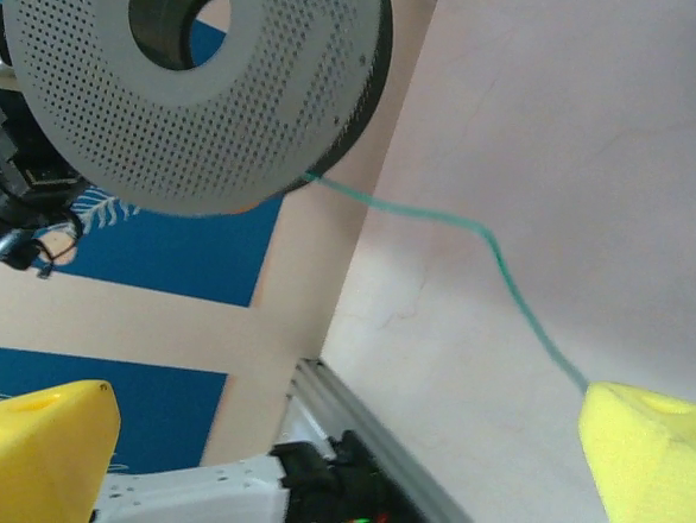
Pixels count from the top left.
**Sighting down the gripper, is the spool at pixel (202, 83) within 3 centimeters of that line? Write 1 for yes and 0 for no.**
0

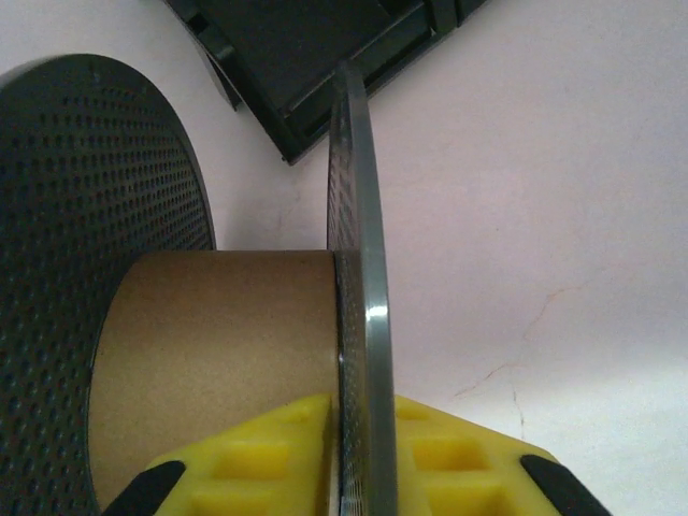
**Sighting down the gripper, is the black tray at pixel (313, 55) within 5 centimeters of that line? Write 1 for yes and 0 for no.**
0

